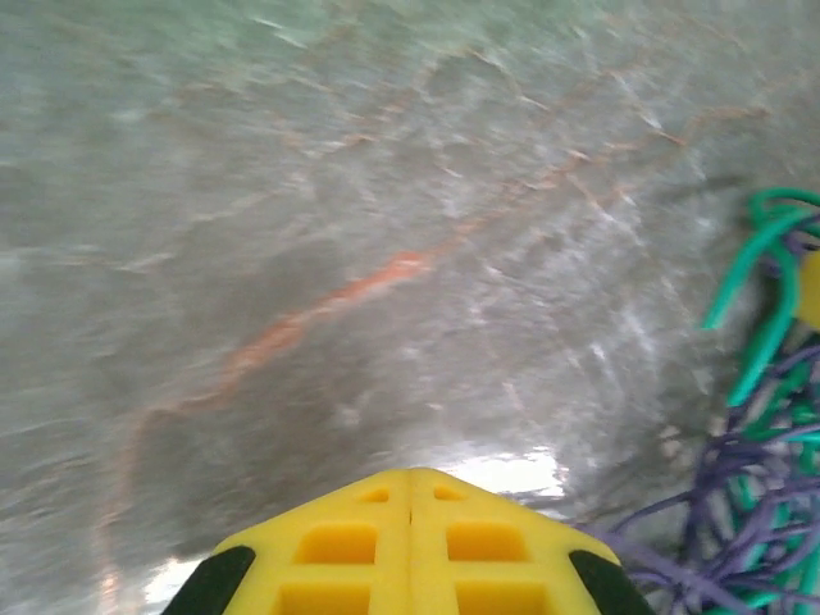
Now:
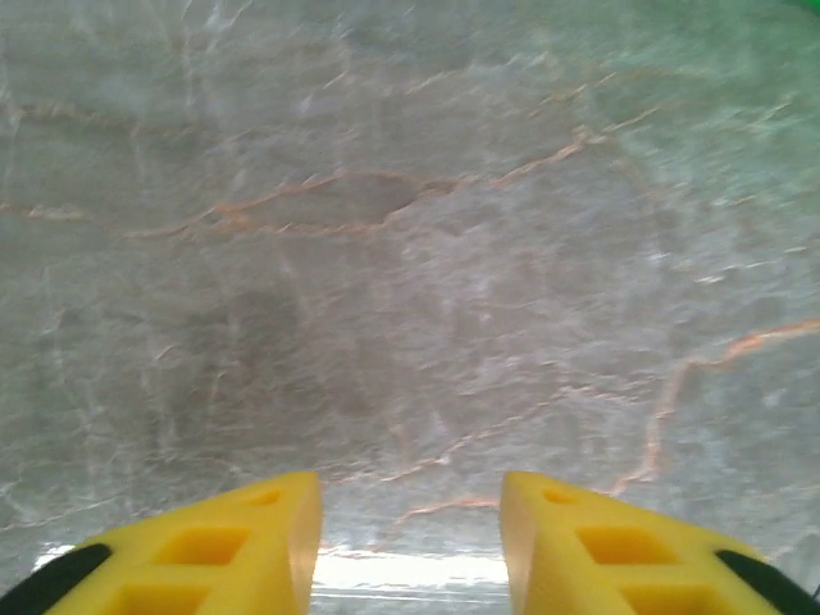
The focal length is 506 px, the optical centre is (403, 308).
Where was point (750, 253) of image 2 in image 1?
[230, 184]
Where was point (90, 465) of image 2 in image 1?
out of view
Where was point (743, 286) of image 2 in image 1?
[231, 247]
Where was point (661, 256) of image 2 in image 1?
[20, 256]
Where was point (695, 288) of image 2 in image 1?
[120, 288]
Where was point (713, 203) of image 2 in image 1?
[114, 121]
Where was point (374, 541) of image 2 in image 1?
out of view
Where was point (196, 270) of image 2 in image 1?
out of view
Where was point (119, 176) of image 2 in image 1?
out of view
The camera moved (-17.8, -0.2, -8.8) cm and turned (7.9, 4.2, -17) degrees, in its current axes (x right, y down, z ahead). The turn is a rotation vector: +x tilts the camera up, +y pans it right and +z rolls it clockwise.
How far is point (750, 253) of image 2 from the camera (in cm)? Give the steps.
Match in image 1: (230, 184)
Lens distortion: small
With the camera's turn undone = (230, 184) rotated by (-7.9, -4.2, 17) degrees = (228, 203)
Parallax in x = 228 - 750 = -522 px
Pixels from centre = 228 - 403 = -175 px
Depth = (focal length × move right - pixels from centre × move ahead) / parallax = (506 × (-17.8) - (-175) × (-8.8)) / (-522) = (-9006.8 - 1540) / (-522) = -10546.8 / (-522) = 20.2 cm
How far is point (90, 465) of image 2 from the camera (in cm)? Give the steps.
Match in image 1: out of view, so can't triangulate
Estimated depth ≈ 13.0 cm
